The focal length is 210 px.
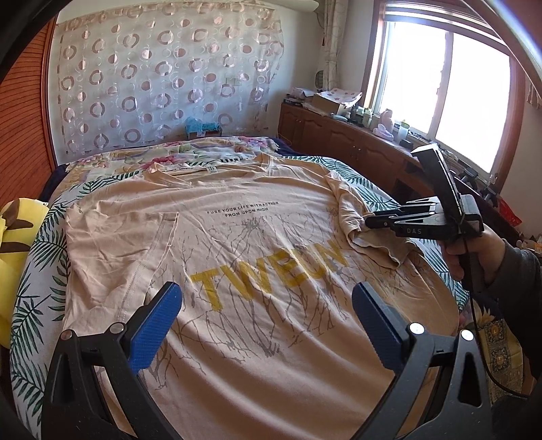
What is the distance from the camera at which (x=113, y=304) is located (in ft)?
0.460

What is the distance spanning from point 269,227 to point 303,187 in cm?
13.2

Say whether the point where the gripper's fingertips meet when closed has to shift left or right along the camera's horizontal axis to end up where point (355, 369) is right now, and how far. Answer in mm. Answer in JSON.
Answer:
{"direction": "right", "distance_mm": 74}

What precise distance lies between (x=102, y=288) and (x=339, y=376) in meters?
0.223

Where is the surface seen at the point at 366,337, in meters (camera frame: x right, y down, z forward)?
(0.090, 0.097, 0.154)

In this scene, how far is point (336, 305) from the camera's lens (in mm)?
187

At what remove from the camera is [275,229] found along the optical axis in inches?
10.26

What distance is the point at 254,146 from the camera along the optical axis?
1.256 meters

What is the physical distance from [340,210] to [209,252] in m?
0.202

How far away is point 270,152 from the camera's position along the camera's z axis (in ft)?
4.032

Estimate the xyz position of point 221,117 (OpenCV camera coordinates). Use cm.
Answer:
(-43.1, -105.7, 177.3)

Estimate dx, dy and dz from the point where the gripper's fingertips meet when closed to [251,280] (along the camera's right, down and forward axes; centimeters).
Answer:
(-1.4, 1.5, 6.6)

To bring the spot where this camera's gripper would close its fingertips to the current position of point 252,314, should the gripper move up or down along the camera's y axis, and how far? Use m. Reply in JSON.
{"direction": "down", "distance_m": 0.039}

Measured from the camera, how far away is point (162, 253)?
202mm

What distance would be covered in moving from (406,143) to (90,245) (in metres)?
1.756

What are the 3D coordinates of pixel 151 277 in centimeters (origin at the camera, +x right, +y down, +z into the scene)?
(-11.0, 4.6, 17.6)

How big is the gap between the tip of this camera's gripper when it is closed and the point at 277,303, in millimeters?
60

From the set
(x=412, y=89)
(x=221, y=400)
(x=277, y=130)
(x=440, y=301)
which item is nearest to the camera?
(x=221, y=400)

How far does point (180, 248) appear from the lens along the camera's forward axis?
0.699ft

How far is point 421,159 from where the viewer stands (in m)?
0.171

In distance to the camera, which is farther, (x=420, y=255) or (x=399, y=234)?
(x=420, y=255)

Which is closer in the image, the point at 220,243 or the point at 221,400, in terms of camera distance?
the point at 221,400

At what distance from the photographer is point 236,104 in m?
1.747

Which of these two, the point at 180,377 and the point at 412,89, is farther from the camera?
the point at 412,89

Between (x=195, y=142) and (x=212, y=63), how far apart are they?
3.156 feet

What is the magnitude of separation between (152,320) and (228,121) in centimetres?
208.1

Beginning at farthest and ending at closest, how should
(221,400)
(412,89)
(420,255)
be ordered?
(412,89)
(420,255)
(221,400)
